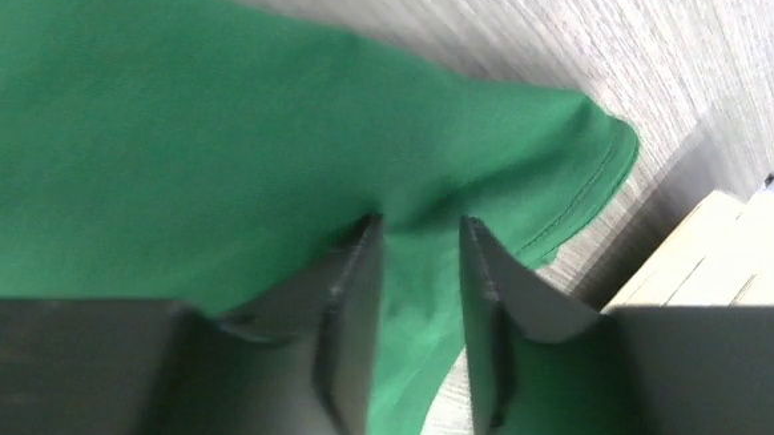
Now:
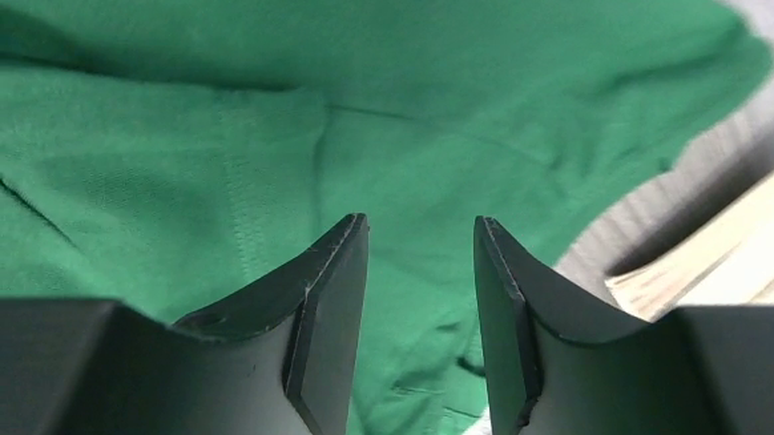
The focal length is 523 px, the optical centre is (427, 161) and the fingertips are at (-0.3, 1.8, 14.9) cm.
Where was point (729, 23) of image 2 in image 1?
[573, 108]
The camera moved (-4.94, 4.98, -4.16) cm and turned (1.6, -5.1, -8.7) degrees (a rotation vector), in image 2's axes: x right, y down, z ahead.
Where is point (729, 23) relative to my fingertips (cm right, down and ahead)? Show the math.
In image 1: (573, 108)
Lens distortion: small
Without the rotation = (573, 108) rotated by (-1.6, 5.1, 8.7) degrees = (630, 148)
Disparity in y = 148 - 23 = 125 px
Pixels from centre = 148 - 161 = -13 px
Depth = (focal length × move down - pixels from centre × move ahead) / disparity = (523 × 4.98 - (-13) × (-4.16)) / 125 = (2604.54 - 54.08) / 125 = 2550.46 / 125 = 20.4 cm
Right of the camera ≈ 11.9 cm
Down from the camera ≈ -5.5 cm
Offset = (right, down, depth) - fingertips = (11.9, -5.5, 20.4) - (-0.3, 1.8, 14.9) = (12.2, -7.3, 5.5) cm
Between the fingers? no
